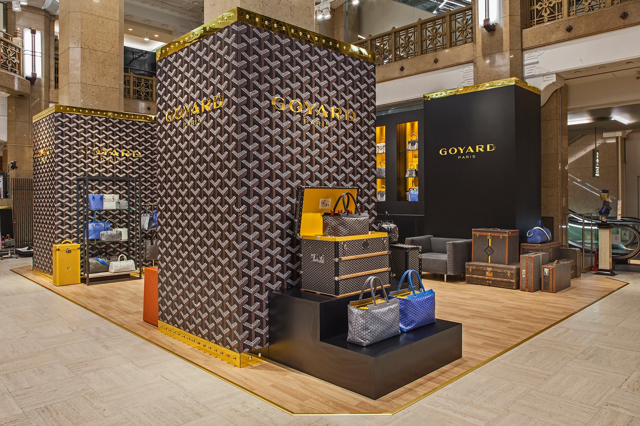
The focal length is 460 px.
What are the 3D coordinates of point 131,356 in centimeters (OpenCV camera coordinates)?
(-164, 125, 398)

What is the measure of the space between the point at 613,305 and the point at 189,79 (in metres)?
5.81

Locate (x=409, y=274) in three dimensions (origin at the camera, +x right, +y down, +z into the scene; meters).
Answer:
(0.71, 0.49, 3.64)

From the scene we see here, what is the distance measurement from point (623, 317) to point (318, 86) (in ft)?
14.4

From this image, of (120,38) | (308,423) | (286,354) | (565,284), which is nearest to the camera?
(308,423)

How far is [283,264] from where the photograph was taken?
399 cm

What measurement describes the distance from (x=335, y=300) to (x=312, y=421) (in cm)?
101

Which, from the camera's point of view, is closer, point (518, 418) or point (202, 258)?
point (518, 418)

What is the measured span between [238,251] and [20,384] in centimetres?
186

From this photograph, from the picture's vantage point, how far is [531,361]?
149 inches

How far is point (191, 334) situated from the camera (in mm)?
4316

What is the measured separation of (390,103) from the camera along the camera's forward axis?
11352mm

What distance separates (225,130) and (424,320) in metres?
2.25

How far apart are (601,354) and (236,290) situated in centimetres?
319

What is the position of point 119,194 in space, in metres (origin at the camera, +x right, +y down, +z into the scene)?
(-3.83, -0.35, 8.74)

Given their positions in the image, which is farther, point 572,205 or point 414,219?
point 572,205

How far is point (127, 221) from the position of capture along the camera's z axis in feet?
29.1

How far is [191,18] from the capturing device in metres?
16.9

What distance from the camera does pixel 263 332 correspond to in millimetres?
3881

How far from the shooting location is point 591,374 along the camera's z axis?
3.52m

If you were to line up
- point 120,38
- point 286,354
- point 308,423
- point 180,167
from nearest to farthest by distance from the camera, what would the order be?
point 308,423 < point 286,354 < point 180,167 < point 120,38

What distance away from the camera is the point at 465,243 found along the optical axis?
802cm

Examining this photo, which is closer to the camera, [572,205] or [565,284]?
[565,284]
